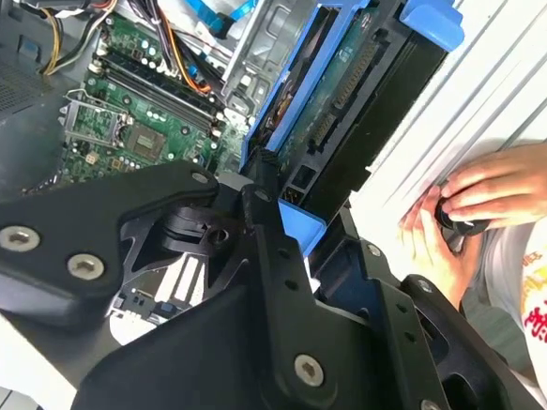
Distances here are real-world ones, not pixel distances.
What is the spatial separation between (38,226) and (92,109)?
431 millimetres

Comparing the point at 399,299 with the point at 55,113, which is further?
the point at 55,113

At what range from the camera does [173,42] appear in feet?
1.154

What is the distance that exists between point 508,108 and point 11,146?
0.541m

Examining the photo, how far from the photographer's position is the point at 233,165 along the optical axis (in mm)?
470

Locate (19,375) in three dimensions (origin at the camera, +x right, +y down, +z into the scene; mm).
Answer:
(-43, 29, 62)

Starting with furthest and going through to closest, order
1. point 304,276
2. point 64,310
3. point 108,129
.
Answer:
point 108,129 > point 304,276 > point 64,310

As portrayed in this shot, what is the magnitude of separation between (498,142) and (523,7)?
148 mm

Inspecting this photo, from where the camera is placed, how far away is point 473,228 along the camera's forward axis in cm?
45.9

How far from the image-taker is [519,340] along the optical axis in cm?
173.4

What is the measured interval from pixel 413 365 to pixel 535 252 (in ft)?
2.185

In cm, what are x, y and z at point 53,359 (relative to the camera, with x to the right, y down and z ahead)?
(-3.5, 2.5, 5.9)

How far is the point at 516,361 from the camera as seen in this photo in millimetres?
1800

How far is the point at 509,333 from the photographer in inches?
67.45

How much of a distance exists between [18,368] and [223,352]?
0.112 feet

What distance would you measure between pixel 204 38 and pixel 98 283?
0.343 metres

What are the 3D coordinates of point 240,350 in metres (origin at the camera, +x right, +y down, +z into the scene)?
(-0.006, 0.027, 0.069)

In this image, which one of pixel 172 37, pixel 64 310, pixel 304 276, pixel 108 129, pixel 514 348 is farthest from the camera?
pixel 514 348

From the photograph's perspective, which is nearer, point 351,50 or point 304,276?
point 304,276

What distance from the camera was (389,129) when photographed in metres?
0.113

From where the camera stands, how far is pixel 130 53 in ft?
1.340

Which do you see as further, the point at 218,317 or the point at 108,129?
the point at 108,129

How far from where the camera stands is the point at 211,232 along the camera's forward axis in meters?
0.108
